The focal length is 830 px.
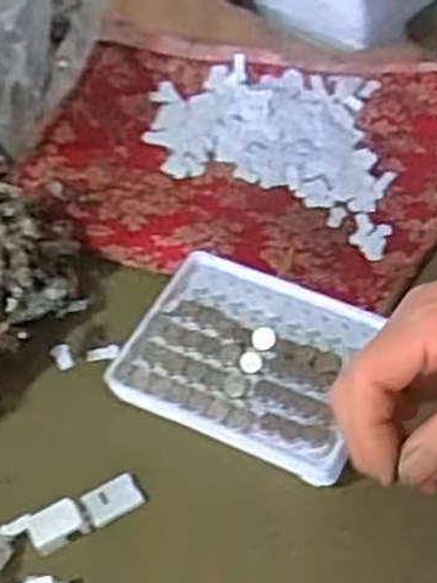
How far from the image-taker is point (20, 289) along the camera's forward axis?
1.569 ft

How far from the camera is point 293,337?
440 millimetres

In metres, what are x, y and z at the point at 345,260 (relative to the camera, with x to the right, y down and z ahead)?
(0.074, -0.018, 0.492)

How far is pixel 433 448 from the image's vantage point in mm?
303

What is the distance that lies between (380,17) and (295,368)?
30.6 centimetres

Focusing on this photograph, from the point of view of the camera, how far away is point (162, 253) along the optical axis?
0.515m

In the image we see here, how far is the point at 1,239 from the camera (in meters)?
0.489

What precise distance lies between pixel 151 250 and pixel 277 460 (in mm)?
170

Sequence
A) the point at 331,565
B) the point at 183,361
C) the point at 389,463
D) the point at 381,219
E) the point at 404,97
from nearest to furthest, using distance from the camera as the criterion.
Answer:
the point at 389,463, the point at 331,565, the point at 183,361, the point at 381,219, the point at 404,97

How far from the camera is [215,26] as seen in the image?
61.2cm

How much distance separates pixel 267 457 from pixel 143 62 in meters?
0.313

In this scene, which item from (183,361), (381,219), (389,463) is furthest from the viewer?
(381,219)

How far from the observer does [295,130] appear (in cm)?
56.2

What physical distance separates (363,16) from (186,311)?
0.849 ft

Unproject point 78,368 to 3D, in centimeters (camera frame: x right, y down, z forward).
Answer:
(-7.7, 4.4, 48.4)

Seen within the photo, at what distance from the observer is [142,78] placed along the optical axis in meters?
0.607

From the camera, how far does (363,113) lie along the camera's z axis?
22.23 inches

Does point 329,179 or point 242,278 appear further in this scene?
point 329,179

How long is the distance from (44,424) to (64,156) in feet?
0.630

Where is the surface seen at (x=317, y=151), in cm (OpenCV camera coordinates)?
(6.5, -8.8, 55.3)

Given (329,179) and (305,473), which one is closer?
(305,473)

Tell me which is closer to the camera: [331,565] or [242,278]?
[331,565]

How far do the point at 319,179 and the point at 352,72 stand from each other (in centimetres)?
9.0
